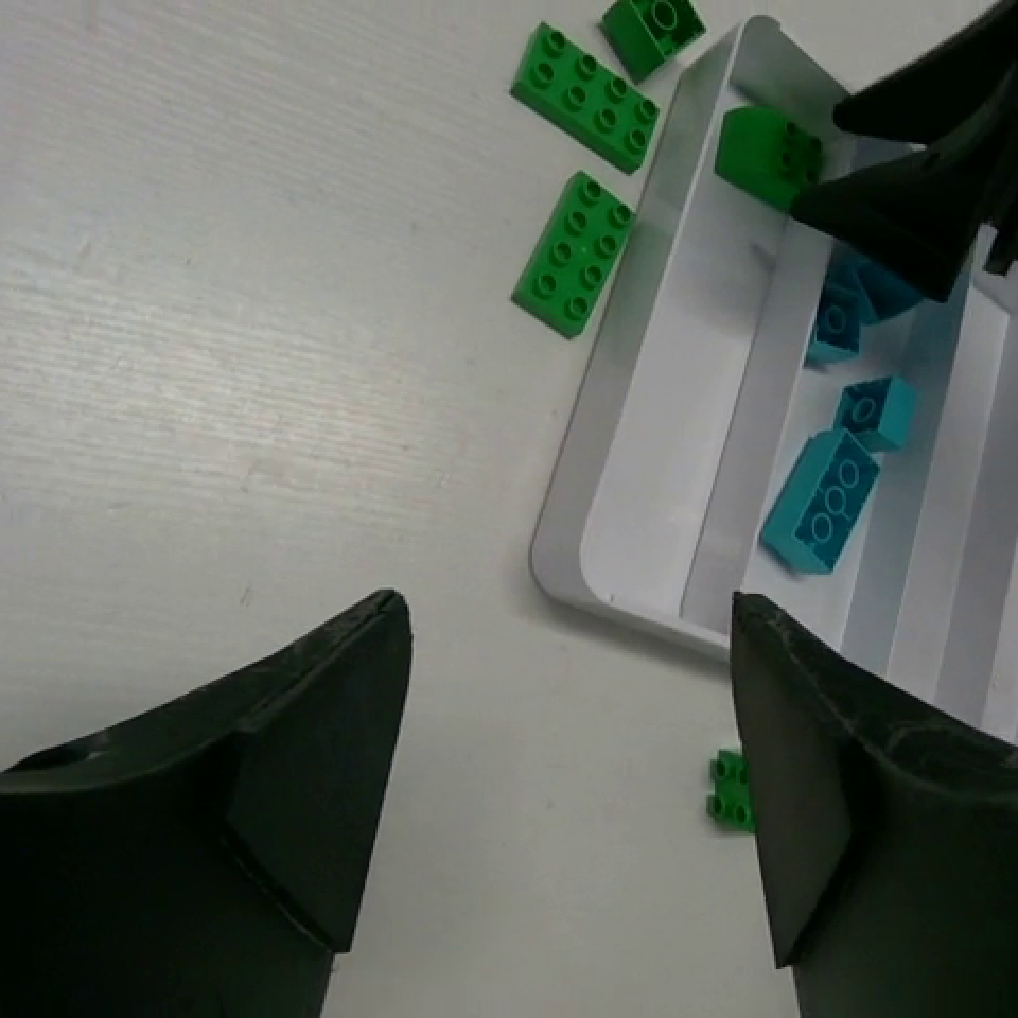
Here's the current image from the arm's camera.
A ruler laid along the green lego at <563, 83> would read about 6.4 centimetres.
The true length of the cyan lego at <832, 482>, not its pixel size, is 7.1 centimetres.
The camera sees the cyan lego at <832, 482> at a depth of 39.6 centimetres.
